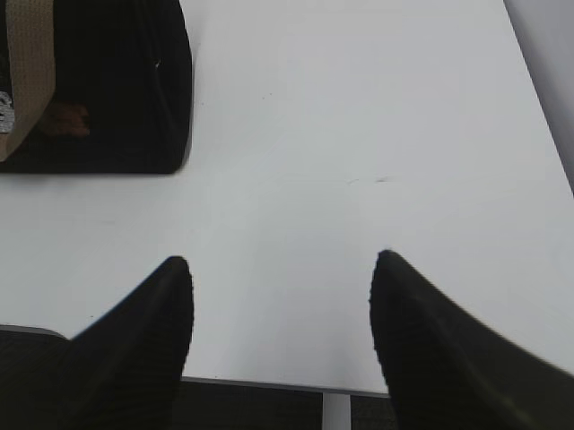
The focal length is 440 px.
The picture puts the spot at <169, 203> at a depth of 38.9 cm.
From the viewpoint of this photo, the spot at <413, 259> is 37.3 cm away.
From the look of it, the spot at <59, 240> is 36.5 cm from the camera.
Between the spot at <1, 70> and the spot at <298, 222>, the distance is 25.1 cm.
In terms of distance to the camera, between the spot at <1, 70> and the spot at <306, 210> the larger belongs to the spot at <306, 210>.
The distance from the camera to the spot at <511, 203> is 40.8 cm.
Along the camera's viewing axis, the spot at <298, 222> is 38.6 cm out.
